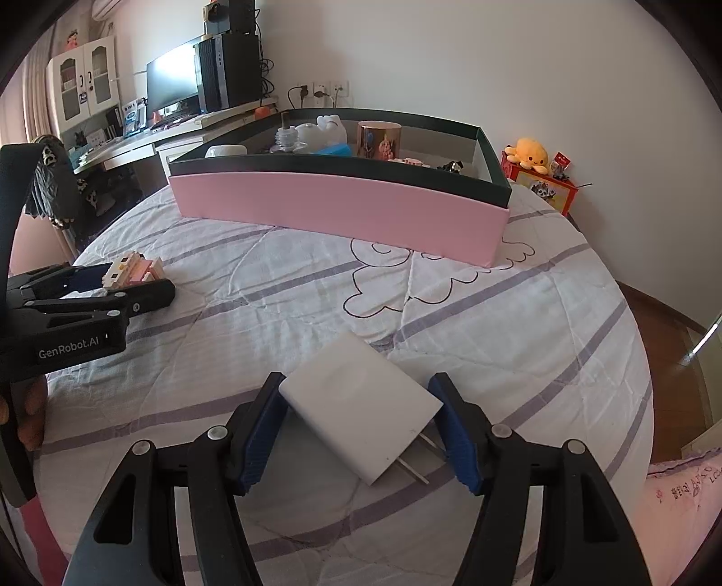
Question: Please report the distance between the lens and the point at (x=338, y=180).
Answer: 16.3 cm

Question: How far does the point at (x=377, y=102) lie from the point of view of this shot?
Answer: 99.4 cm

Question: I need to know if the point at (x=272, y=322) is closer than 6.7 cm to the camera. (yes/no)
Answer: no

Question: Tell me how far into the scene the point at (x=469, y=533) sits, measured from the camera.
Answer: 7.2 cm

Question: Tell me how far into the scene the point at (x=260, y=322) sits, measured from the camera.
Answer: 14.1 cm

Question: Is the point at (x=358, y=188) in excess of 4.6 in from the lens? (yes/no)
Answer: yes

